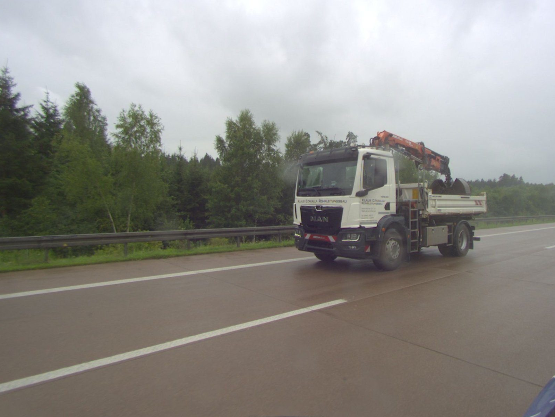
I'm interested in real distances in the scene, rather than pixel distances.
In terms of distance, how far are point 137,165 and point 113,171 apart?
15.4ft

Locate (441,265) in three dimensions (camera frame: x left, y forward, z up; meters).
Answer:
(-4.17, 8.65, -1.39)

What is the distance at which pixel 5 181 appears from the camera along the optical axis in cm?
2281

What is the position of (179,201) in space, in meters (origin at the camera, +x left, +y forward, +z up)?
(10.35, 36.89, 0.74)

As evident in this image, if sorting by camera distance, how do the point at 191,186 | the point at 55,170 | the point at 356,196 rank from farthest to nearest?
the point at 191,186
the point at 55,170
the point at 356,196

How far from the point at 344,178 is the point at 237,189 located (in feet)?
66.8

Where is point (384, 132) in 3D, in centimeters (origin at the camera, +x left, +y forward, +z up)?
(-314, 997, 213)

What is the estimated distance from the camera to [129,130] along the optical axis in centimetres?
2573

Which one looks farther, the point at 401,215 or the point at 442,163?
the point at 442,163

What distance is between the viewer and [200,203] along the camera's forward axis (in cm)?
3594

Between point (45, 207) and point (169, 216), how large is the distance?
28.6 feet

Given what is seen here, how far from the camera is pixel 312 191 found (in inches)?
352

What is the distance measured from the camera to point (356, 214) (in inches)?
314

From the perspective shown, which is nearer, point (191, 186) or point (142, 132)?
point (142, 132)

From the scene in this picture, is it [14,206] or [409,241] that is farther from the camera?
[14,206]

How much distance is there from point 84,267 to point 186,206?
27.0 metres

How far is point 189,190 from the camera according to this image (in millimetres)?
35501

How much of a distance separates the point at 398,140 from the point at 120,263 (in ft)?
28.1

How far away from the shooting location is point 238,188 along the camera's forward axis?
29210mm

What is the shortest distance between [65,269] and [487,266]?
33.8 ft

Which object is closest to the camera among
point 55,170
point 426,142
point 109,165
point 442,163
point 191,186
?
point 426,142

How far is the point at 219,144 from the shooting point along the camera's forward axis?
33.3 meters

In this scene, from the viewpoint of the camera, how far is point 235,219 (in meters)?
28.5
